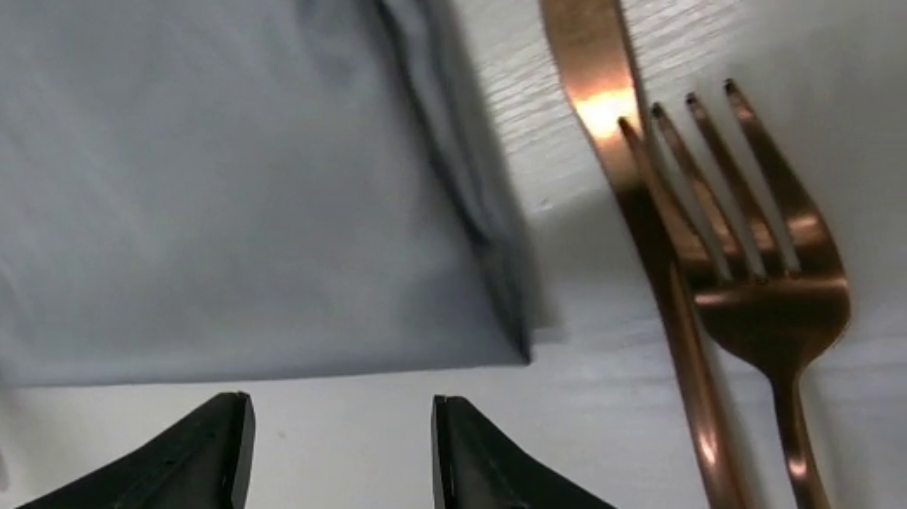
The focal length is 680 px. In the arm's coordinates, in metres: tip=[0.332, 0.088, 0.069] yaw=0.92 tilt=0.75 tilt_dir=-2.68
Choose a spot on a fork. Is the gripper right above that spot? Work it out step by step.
Fork: pixel (770, 310)
Spot straight below the gripper: (464, 319)
Error right in the image ≈ 0.067 m
Error up in the image ≈ 0.029 m
Image right, in the arm's axes = (cos(yaw), sin(yaw)) = (cos(0.92), sin(0.92)) = (0.606, 0.796)
Image up, in the arm's axes = (-sin(yaw), cos(yaw)) = (-0.796, 0.606)
Move = error right × image right + error up × image up = 0.067 × (0.606, 0.796) + 0.029 × (-0.796, 0.606) = (0.018, 0.071) m
Target = tip + move = (0.332, 0.088) + (0.018, 0.071) = (0.350, 0.159) m
Length of the move = √(0.018² + 0.071²) = 0.073 m
Lined up (within 0.02 m)? 0.073 ≥ 0.02, so no
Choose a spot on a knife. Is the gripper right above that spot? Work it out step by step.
Knife: pixel (584, 19)
Spot straight below the gripper: (464, 319)
Error right in the image ≈ 0.020 m
Error up in the image ≈ 0.076 m
Image right, in the arm's axes = (cos(yaw), sin(yaw)) = (cos(0.92), sin(0.92)) = (0.606, 0.796)
Image up, in the arm's axes = (-sin(yaw), cos(yaw)) = (-0.796, 0.606)
Move = error right × image right + error up × image up = 0.020 × (0.606, 0.796) + 0.076 × (-0.796, 0.606) = (-0.048, 0.062) m
Target = tip + move = (0.332, 0.088) + (-0.048, 0.062) = (0.284, 0.150) m
Length of the move = √((-0.048)² + 0.062²) = 0.078 m
Lined up (within 0.02 m)? 0.078 ≥ 0.02, so no
